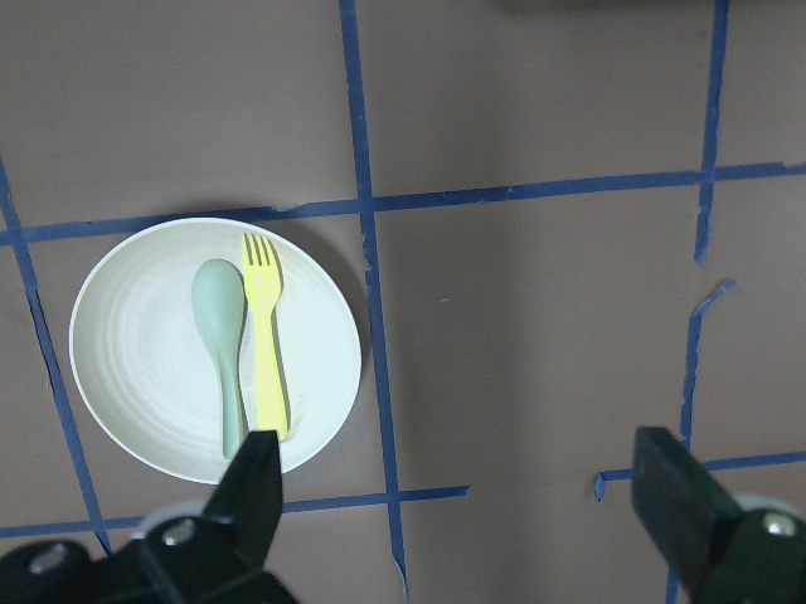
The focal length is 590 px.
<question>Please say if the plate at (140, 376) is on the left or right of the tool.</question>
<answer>left</answer>
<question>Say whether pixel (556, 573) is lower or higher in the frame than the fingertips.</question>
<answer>lower</answer>
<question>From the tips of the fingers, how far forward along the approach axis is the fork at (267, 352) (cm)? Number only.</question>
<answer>25.6</answer>
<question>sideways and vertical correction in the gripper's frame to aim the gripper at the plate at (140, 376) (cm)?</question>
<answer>left by 22.1, then down by 7.6</answer>
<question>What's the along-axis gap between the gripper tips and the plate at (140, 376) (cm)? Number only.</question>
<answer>26.5</answer>
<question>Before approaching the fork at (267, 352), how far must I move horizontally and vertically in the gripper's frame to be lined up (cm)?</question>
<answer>left by 12.2, then down by 5.3</answer>
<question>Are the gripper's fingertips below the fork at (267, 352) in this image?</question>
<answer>yes</answer>
